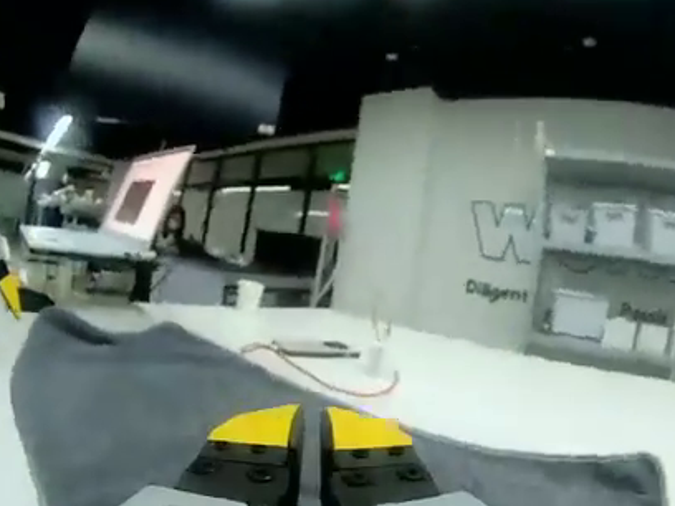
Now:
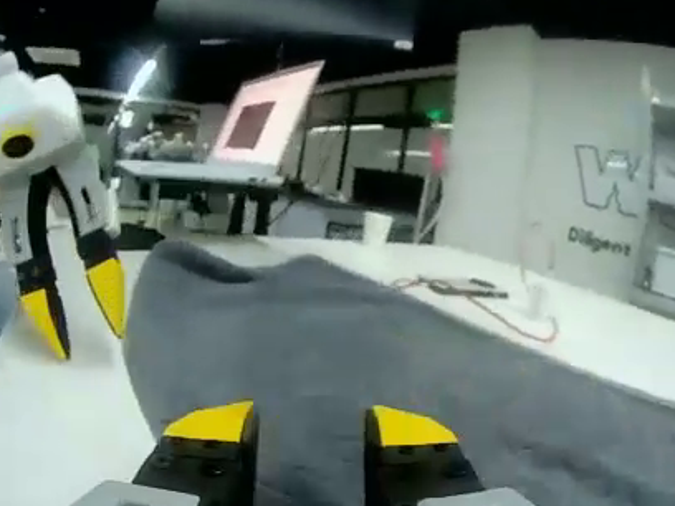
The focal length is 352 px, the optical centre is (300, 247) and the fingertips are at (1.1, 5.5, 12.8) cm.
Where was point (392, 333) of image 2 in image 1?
[212, 389]
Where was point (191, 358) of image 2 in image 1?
[53, 404]
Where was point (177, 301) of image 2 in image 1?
[52, 356]
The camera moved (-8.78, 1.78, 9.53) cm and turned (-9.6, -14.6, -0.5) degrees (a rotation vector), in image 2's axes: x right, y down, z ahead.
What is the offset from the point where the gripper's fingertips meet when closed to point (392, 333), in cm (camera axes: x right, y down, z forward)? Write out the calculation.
Match in image 1: (212, 389)
Lens distortion: too large to triangulate
Estimated depth: about 32.1 cm
Right of the camera: about 8.8 cm
Down from the camera: about 8.2 cm
From the fingertips = (right, down, depth) - fingertips = (8.8, 8.2, 32.1) - (1.1, 5.5, 12.8) = (7.7, 2.7, 19.3) cm
Between the fingers? no
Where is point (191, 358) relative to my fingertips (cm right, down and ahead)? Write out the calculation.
Match in image 1: (53, 404)
Lens distortion: too large to triangulate
Estimated depth: about 22.2 cm
Right of the camera: about -7.5 cm
Down from the camera: about 7.5 cm
From the fingertips = (right, down, depth) - fingertips = (-7.5, 7.5, 22.2) - (1.1, 5.5, 12.8) = (-8.6, 2.0, 9.4) cm
Between the fingers? no
